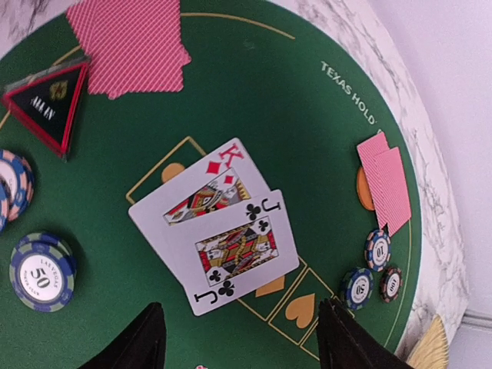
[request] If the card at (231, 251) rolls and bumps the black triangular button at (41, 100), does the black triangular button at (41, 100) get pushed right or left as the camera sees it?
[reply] Left
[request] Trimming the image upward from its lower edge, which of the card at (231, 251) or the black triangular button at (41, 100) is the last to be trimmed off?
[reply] The black triangular button
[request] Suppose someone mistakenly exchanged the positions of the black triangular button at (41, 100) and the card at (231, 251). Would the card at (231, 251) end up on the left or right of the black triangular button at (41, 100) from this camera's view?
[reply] Left
